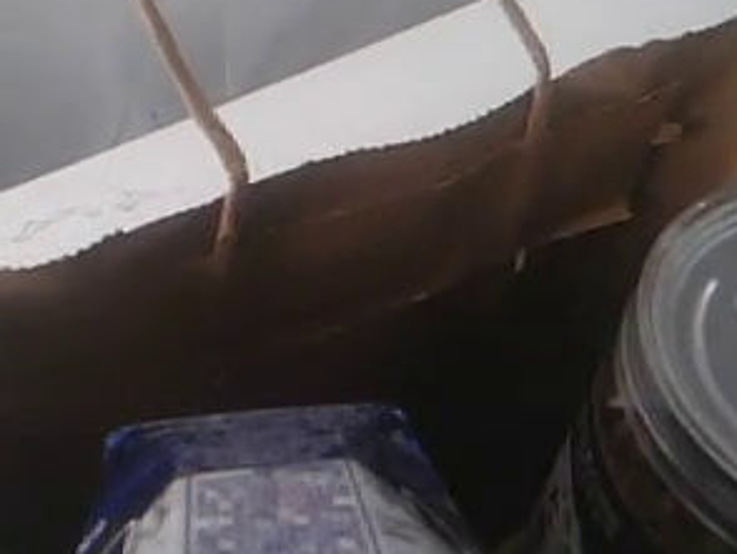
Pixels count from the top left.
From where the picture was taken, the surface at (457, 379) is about 30.1 cm away.
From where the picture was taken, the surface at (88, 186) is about 61.1 cm away.
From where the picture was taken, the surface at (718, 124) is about 27.8 cm away.
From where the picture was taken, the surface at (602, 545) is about 21.3 cm away.
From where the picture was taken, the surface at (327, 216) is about 22.8 cm away.
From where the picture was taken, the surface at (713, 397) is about 19.1 cm away.
